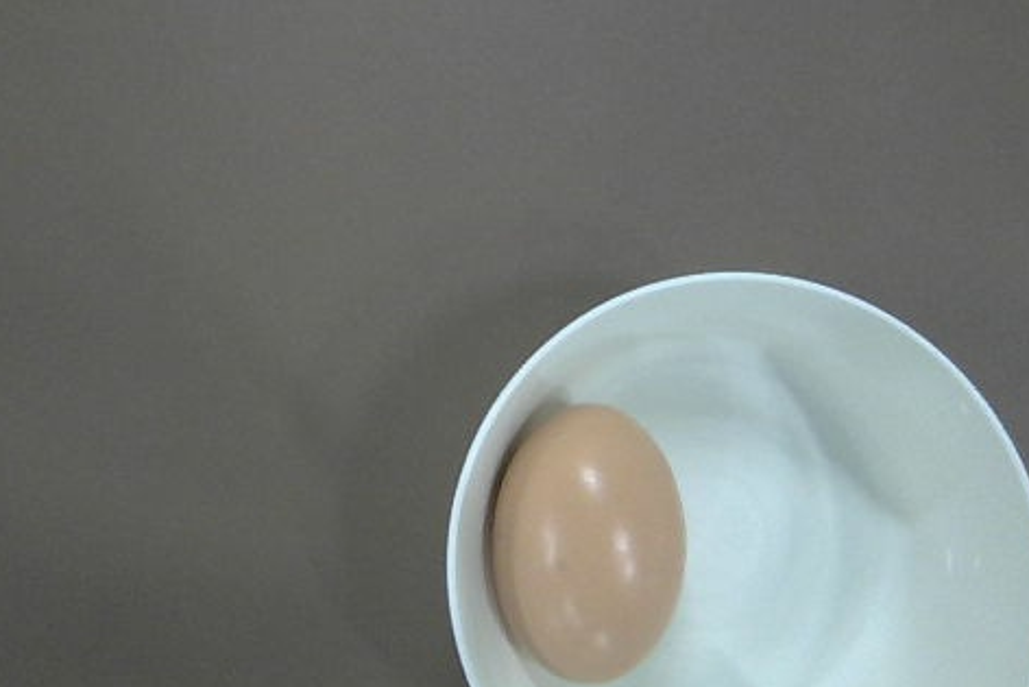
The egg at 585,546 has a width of 4.1 centimeters.
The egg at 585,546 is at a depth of 21.1 centimeters.
